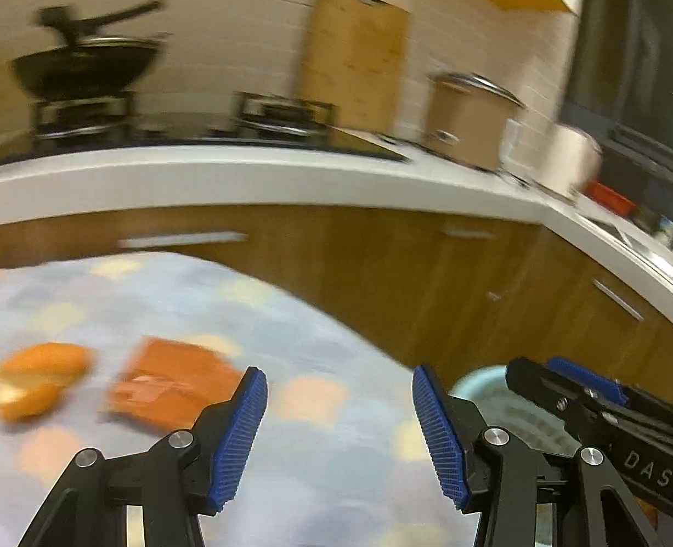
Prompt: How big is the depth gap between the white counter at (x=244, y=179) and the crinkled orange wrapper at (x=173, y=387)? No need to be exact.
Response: 17 centimetres

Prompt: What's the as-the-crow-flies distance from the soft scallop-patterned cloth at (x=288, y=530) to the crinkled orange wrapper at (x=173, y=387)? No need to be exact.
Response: 11 centimetres

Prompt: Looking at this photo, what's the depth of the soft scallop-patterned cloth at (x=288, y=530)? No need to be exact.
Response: 15 centimetres

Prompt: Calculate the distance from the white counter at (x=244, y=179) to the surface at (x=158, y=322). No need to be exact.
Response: 19 centimetres

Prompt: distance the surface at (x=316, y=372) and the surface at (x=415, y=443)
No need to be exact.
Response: 10 centimetres

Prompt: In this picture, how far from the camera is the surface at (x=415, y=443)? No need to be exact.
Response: 22 centimetres

